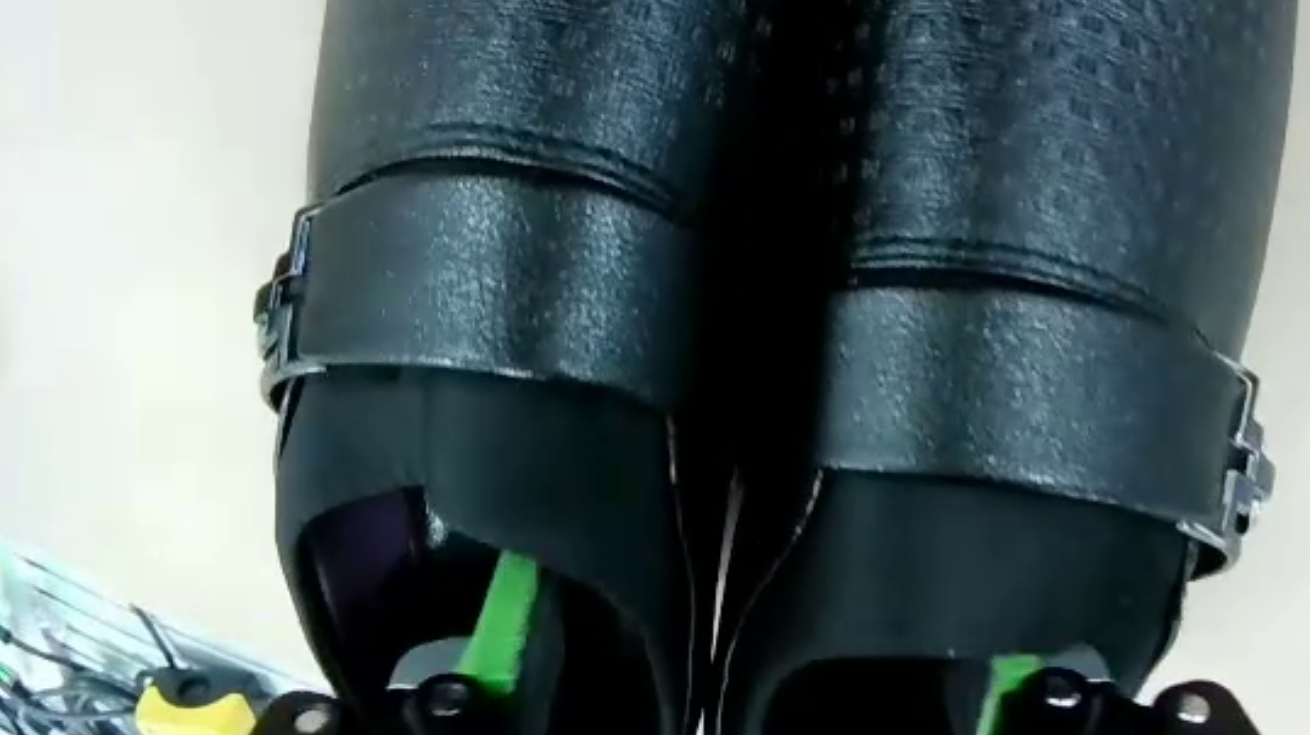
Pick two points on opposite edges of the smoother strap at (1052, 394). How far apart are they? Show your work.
Real span ~ 2.1 cm
Edge pixels: (1027, 487), (1079, 299)
Span in the image = sqrt((1079 - 1027)**2 + (487 - 299)**2) = 195 px
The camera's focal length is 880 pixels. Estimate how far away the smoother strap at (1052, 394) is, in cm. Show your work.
Distance = focal length * real span / span in the image = 880 * 2.1 / 195 = 9.5 cm
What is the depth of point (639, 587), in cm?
10.6
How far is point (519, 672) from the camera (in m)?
0.10
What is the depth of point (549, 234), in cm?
9.7
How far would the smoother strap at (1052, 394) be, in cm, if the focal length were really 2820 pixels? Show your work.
Distance = focal length * real span / span in the image = 2820 * 2.1 / 195 = 30.4 cm
